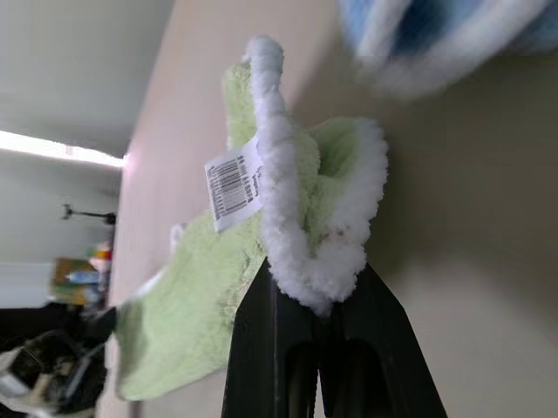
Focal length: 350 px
[request] farther from camera: the spot at pixel x=283, y=146 than the spot at pixel x=431, y=266?
[reply] No.
